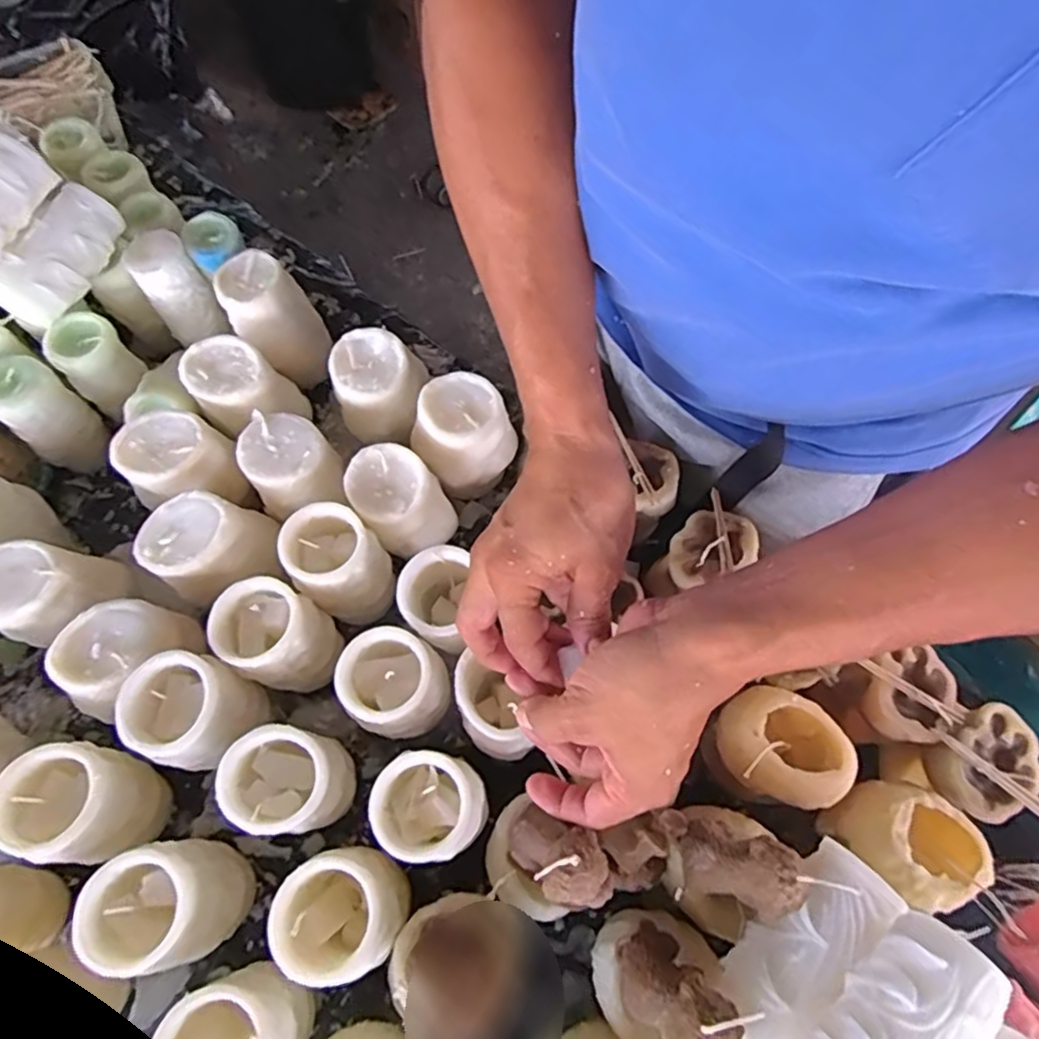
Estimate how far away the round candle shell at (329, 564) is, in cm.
47.2
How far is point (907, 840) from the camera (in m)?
0.369
